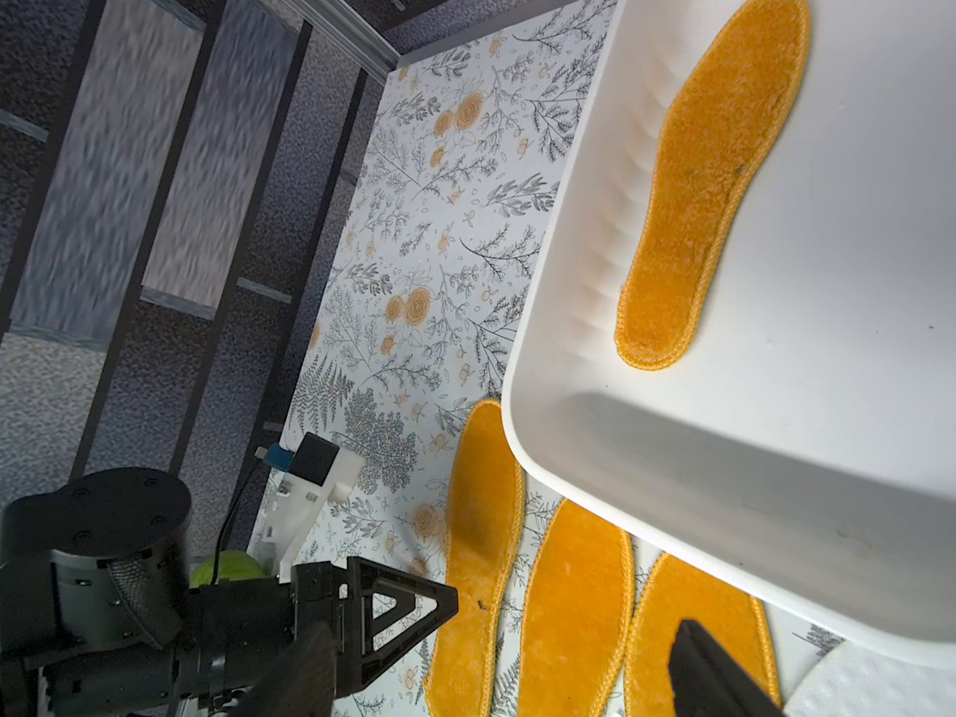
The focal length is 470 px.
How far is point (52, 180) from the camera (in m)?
0.47
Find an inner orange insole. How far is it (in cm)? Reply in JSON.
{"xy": [582, 582], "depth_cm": 30.2}
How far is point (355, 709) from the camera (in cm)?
42.3
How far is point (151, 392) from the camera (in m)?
0.56
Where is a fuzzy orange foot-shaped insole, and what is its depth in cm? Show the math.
Pixel: (725, 119)
Edges: (657, 153), (744, 190)
Size in the image = √((744 - 657)² + (190 - 153)²) = 95 px
True size ≈ 6.5 cm
Distance = focal length × true size / size in the image = 470 × 6.5 / 95 = 32.2 cm
